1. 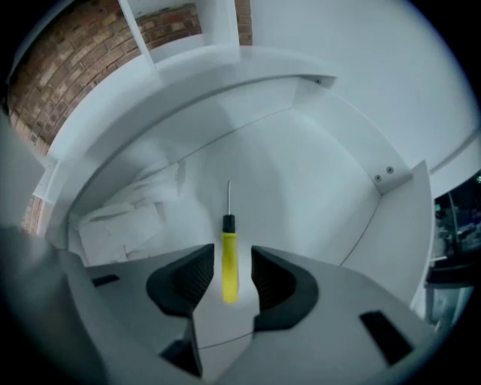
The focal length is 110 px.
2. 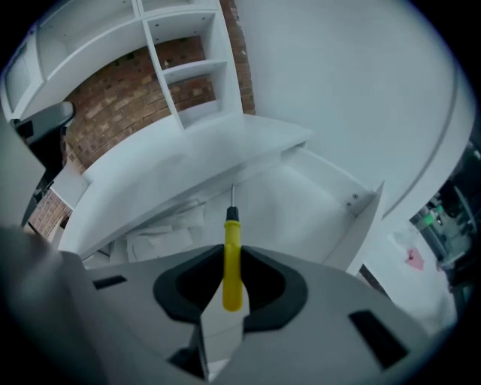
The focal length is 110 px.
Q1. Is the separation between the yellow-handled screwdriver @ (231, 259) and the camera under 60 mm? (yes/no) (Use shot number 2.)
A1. No.

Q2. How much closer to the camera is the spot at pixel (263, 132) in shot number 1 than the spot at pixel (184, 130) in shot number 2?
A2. 225 mm.

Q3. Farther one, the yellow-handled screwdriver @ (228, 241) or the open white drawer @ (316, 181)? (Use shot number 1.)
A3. The open white drawer.

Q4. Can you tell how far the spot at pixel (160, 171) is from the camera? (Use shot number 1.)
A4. 151 mm.

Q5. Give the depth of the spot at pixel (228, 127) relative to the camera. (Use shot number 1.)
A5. 172 mm.

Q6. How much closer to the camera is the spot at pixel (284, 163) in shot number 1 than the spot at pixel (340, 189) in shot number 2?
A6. 50 mm.

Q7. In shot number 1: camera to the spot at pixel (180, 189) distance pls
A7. 155 mm.

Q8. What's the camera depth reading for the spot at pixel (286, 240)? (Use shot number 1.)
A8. 134 mm.

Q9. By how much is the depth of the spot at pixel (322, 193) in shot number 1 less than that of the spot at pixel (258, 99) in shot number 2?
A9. 502 mm.

